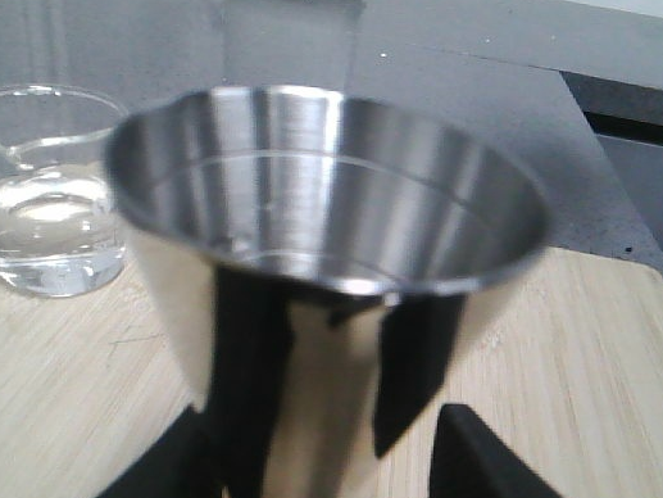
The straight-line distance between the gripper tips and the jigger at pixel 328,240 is 4.0 centimeters.
